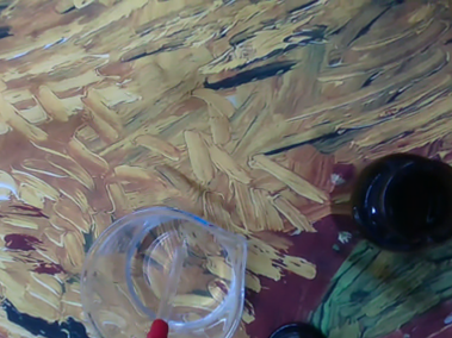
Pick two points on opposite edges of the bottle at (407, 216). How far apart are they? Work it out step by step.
Physical size: about 5.1 cm
Endpoints: (399, 251), (422, 157)
Size in the image = sqrt((422 - 399)^2 + (251 - 157)^2) = 97 px
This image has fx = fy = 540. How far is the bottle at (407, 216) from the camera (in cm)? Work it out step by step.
Depth = focal length * physical size / size in the image = 540 * 5.1 / 97 = 28.4 cm
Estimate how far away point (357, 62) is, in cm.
36.6
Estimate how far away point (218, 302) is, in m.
0.377
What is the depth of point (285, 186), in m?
0.373
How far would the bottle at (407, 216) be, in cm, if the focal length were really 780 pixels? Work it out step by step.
Depth = focal length * physical size / size in the image = 780 * 5.1 / 97 = 41.0 cm
